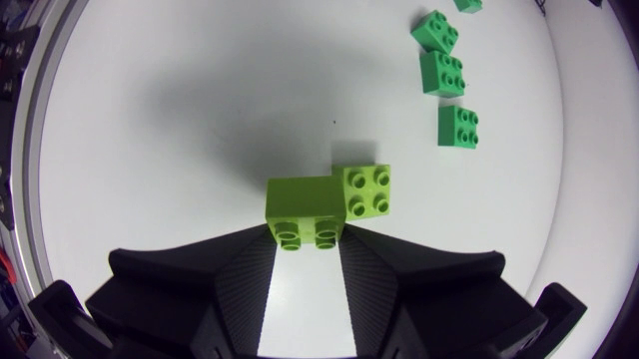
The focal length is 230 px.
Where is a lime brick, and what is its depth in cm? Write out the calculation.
Pixel: (364, 179)
Edges: (361, 166), (362, 218)
Span in pixels = √((362 - 361)² + (218 - 166)²) = 52 px
Physical span ≈ 3.0 cm
Depth = focal length × physical span / span in pixels = 230 × 3.0 / 52 = 13.3 cm
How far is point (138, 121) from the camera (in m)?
0.109
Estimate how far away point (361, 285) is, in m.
0.065
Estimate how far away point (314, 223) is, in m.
0.085
